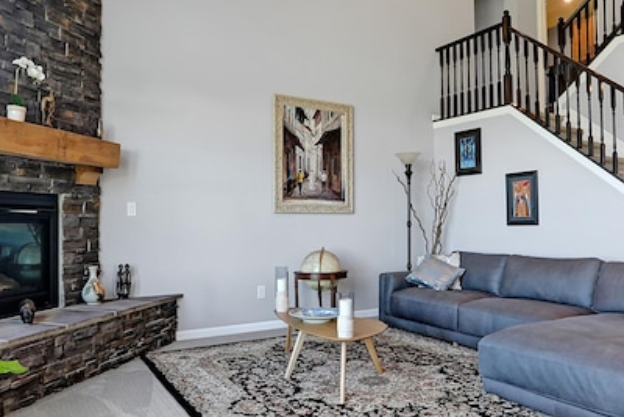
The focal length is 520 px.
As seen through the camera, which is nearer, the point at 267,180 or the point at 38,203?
the point at 38,203

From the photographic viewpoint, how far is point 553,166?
4987 mm

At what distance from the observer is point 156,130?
15.9 feet

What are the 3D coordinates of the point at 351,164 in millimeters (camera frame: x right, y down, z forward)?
(456, -490, 5874)

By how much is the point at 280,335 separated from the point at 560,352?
9.48 ft

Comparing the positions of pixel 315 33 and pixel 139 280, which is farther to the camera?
pixel 315 33

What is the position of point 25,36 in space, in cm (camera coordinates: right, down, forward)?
(-201, -121, 386)

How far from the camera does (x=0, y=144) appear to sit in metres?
3.35

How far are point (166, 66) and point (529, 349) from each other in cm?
387

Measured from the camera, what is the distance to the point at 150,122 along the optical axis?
189 inches

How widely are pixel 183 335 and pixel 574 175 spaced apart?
3943 mm

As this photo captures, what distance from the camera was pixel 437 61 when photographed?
259 inches

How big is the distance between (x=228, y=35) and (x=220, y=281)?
2.40 meters

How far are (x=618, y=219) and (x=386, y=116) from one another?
2.77 m

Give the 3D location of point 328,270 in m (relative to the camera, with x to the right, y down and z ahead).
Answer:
(0.17, 0.60, 5.01)

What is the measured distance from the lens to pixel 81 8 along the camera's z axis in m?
4.38

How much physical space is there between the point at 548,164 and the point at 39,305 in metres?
4.60

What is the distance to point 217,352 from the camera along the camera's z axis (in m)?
4.37

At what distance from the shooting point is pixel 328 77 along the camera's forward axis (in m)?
5.77

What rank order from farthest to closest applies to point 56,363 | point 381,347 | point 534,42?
point 534,42, point 381,347, point 56,363

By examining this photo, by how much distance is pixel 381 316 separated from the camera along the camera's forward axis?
5.26 m

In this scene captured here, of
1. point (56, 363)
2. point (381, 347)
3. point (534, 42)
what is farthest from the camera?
point (534, 42)

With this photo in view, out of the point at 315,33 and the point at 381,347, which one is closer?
the point at 381,347
